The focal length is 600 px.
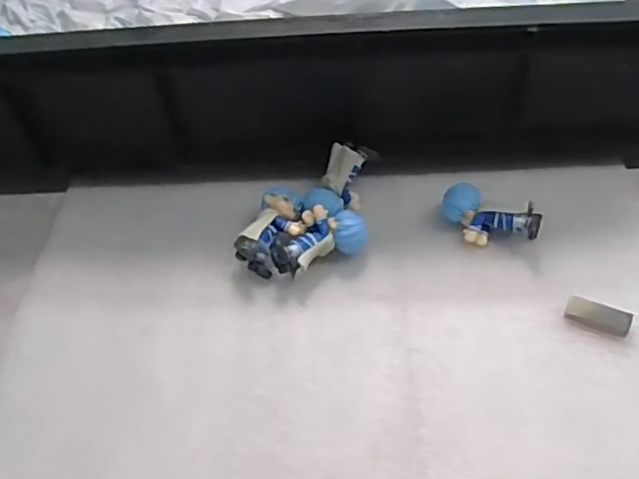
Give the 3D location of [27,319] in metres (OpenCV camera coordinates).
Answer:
(-0.186, 0.050, 0.382)

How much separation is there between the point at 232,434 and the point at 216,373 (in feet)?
0.124

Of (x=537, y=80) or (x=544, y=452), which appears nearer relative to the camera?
(x=544, y=452)

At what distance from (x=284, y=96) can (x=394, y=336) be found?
174 millimetres

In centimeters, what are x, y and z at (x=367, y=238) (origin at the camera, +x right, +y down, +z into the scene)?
(3.2, -0.1, 40.4)

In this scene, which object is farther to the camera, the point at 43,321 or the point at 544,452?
the point at 43,321

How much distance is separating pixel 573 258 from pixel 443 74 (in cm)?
15.2

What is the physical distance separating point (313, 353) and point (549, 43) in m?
0.235

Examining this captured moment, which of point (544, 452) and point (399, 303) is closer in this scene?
point (544, 452)

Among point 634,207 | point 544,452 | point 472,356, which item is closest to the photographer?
point 544,452

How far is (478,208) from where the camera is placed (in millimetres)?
394

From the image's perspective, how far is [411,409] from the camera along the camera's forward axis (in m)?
0.340

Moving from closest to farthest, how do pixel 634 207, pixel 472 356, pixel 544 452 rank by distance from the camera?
pixel 544 452 < pixel 472 356 < pixel 634 207

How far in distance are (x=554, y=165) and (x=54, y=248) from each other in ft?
1.174

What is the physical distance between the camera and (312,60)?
1.273 ft

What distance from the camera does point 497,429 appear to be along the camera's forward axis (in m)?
0.333

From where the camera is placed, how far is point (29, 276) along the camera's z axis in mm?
403

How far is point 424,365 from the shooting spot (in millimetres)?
356

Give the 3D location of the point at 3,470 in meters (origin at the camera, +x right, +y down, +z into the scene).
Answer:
(-0.173, 0.125, 0.333)

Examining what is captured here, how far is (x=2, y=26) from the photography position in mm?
488

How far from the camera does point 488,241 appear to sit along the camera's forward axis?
1.307ft

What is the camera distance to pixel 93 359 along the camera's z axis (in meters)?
0.364

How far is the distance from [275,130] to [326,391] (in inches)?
7.08
